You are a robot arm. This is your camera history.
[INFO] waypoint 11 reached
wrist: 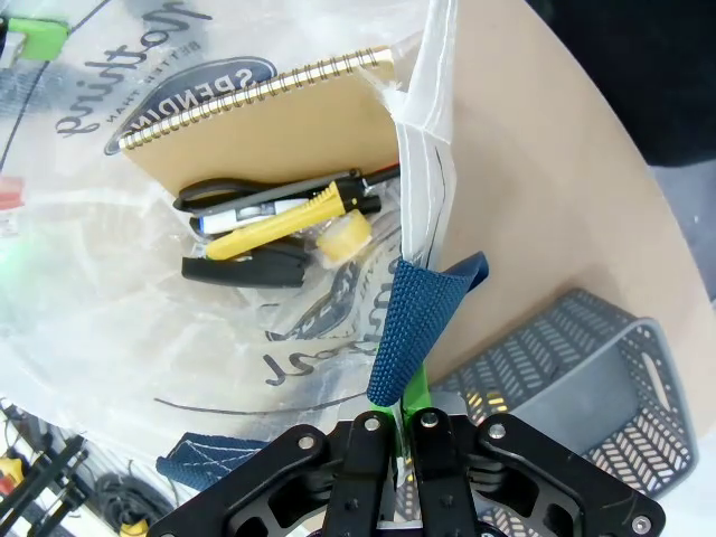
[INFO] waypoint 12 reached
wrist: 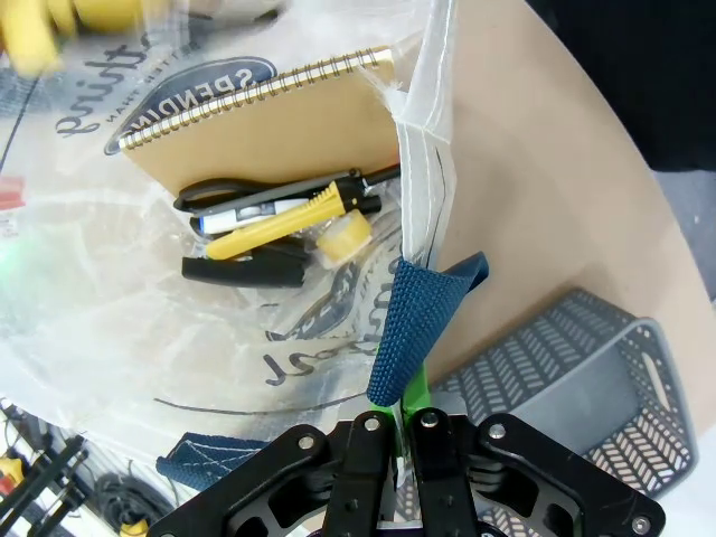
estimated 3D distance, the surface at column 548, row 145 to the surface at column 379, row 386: 32.7 cm
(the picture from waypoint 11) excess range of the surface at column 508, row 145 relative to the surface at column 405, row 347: 23.8 cm
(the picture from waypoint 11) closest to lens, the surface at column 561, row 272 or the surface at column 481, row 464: the surface at column 481, row 464
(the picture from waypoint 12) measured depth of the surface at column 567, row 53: 32.7 cm
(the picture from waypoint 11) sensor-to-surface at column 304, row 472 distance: 9.2 cm
